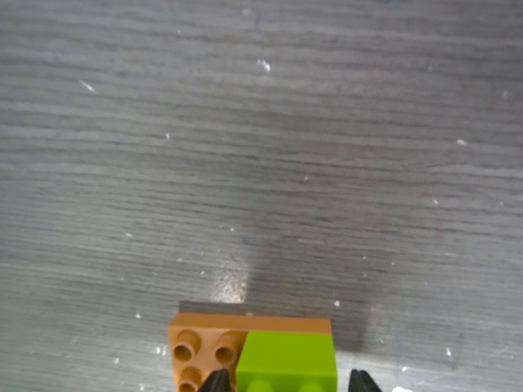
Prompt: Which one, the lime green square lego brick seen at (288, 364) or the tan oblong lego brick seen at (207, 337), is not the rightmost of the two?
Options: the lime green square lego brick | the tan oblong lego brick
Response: the tan oblong lego brick

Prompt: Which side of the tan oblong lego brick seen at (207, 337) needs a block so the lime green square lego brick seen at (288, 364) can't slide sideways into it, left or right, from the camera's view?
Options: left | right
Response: right

